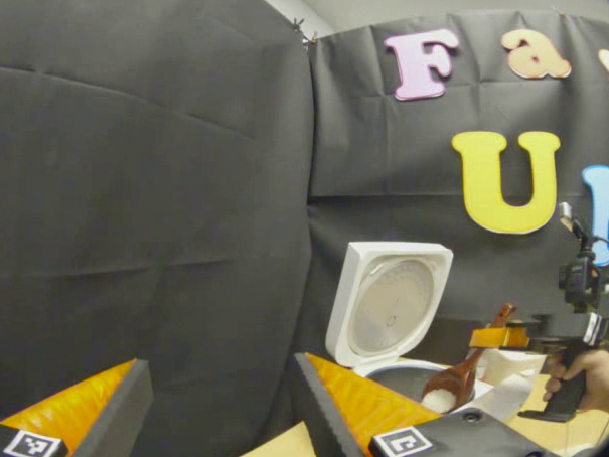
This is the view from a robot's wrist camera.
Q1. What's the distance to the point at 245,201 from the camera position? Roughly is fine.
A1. Approx. 912 millimeters

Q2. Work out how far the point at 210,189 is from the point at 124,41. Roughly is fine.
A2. Approx. 470 millimeters

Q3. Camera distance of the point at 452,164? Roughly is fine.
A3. Approx. 935 millimeters

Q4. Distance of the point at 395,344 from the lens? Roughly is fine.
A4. Approx. 635 millimeters

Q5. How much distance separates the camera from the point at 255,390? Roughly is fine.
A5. Approx. 990 millimeters

